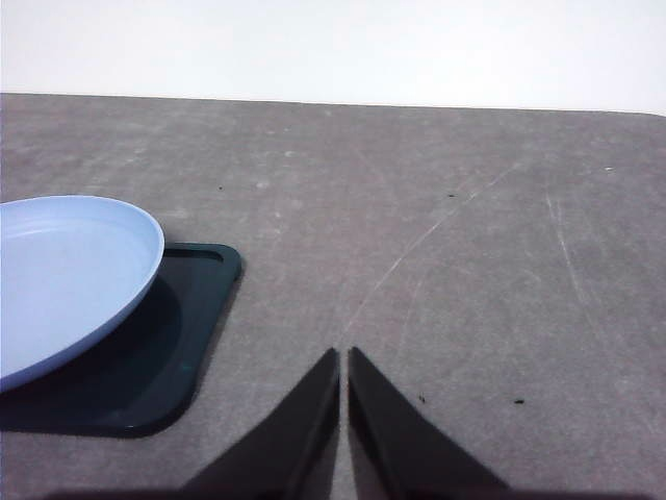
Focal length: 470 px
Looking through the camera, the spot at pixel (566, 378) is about 0.275 meters away.
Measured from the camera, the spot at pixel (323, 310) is 0.318 meters away.
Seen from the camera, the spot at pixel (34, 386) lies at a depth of 0.255 meters.
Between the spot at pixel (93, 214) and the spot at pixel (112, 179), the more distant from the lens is the spot at pixel (112, 179).
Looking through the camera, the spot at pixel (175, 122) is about 0.624 meters away.
